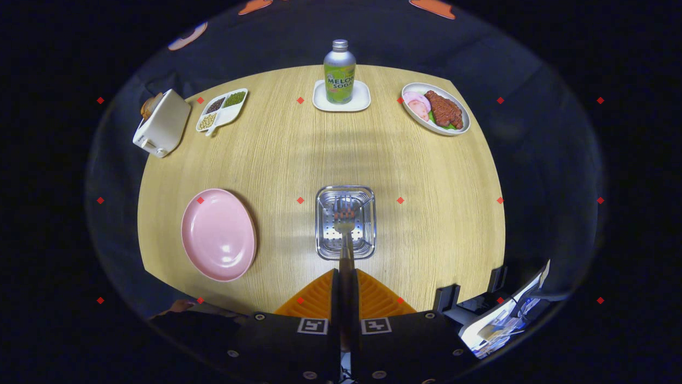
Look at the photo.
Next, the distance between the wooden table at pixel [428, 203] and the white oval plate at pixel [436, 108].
276 mm.
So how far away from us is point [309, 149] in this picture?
345 mm.
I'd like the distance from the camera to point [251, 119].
372 mm.
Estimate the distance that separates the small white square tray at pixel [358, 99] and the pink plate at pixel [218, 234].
468 mm.
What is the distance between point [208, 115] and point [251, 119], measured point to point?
168 mm.
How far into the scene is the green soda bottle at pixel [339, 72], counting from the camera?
261 mm.
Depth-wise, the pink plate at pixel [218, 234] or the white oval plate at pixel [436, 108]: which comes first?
The pink plate.
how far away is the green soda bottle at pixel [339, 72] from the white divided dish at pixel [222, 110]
342 mm.
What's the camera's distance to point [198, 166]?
341 mm.
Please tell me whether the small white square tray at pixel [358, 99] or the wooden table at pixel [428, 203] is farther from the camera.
The small white square tray.
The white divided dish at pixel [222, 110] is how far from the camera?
363 mm.
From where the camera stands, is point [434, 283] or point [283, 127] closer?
Point [434, 283].
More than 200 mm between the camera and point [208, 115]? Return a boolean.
True
